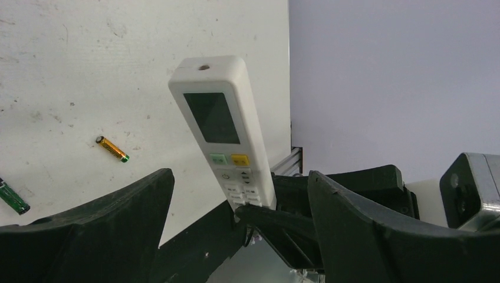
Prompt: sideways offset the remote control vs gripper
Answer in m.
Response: 0.010 meters to the left

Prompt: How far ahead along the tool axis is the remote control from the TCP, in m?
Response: 0.011 meters

